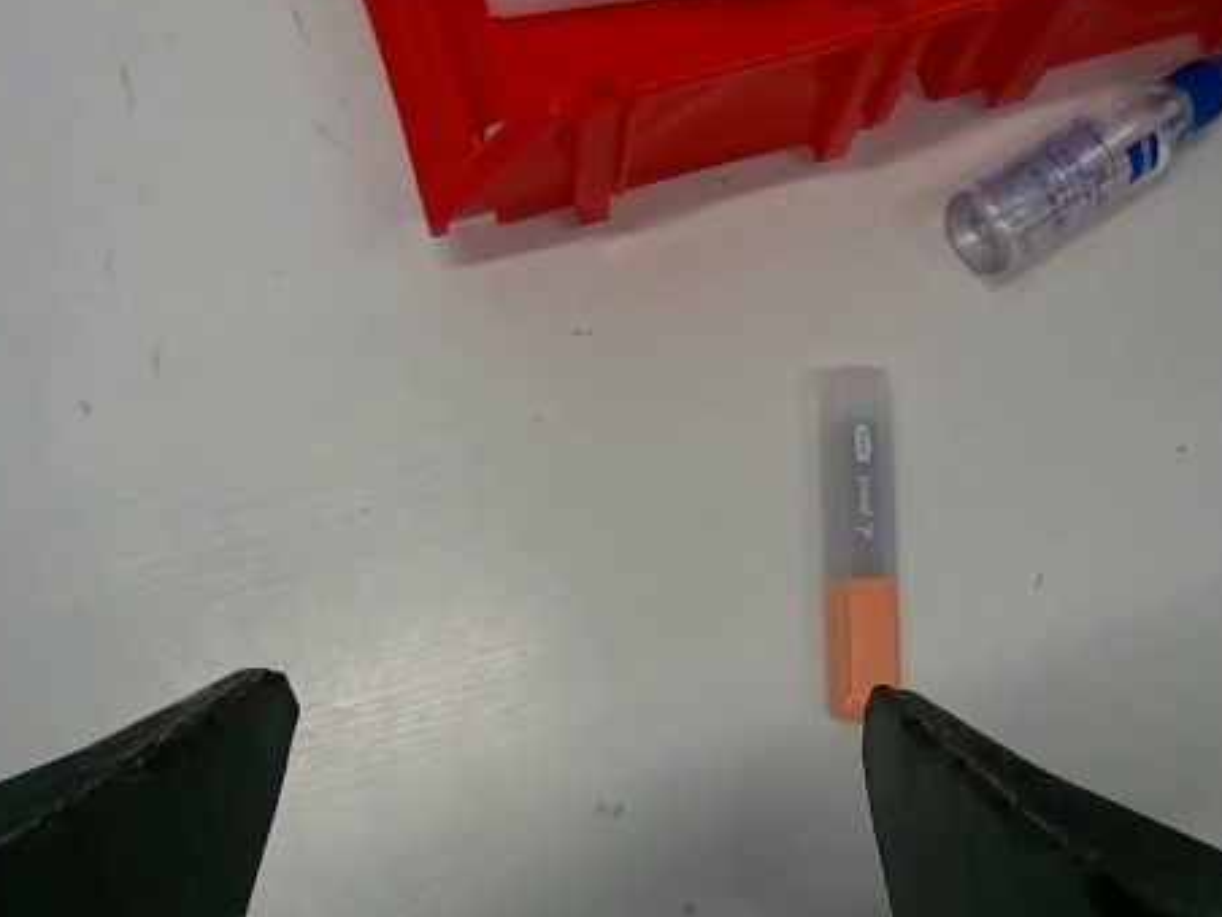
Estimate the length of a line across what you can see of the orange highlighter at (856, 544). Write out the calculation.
Physical span ≈ 2.4 cm
Opposite edges: (826, 545), (896, 543)
Span in the image = √((896 − 826)² + (545 − 543)²) = 70 px
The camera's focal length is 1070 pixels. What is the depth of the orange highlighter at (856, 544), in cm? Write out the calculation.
Depth = focal length × physical span ÷ span in the image = 1070 × 2.4 ÷ 70 = 36.7 cm
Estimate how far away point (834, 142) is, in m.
0.36
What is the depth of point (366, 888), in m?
0.34
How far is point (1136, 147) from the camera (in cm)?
35.8
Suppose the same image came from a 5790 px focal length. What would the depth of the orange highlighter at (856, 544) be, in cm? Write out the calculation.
Depth = focal length × physical span ÷ span in the image = 5790 × 2.4 ÷ 70 = 198.5 cm
